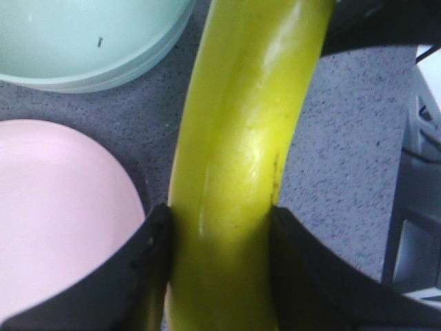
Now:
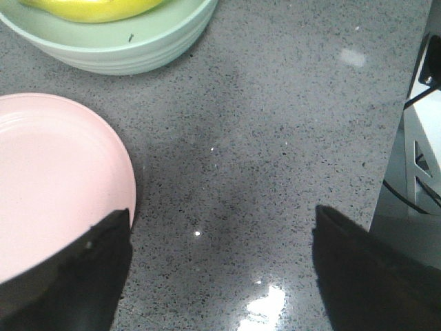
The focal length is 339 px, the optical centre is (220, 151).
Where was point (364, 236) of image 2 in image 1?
on the gripper
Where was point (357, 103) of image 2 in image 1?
[365, 77]
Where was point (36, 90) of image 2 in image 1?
[10, 112]
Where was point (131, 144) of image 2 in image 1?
[128, 158]
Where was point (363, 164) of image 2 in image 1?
[378, 143]
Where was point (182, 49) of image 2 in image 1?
[169, 49]
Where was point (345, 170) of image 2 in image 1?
[359, 153]
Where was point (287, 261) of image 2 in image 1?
hidden
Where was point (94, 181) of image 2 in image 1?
[95, 206]
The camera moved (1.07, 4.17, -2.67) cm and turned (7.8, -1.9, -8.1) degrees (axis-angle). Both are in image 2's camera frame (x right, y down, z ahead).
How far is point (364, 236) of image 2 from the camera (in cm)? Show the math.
Match in image 1: it moves with the camera, so can't triangulate
Estimated depth ≈ 9.1 cm
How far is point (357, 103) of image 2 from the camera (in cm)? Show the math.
Match in image 1: (365, 77)
Lens distortion: small
Corrected for the turn = (365, 77) rotated by (-7.8, 1.9, 8.1) degrees = (382, 145)
Disparity in y = 145 − 103 = 42 px
Pixels from centre = 145 − 151 = -6 px
Depth = (focal length × move down − pixels from centre × move ahead) / disparity = (339 × 4.17 − (-6) × (-2.67)) / 42 = (1413.63 − 16.02) / 42 = 1397.61 / 42 = 33.3 cm
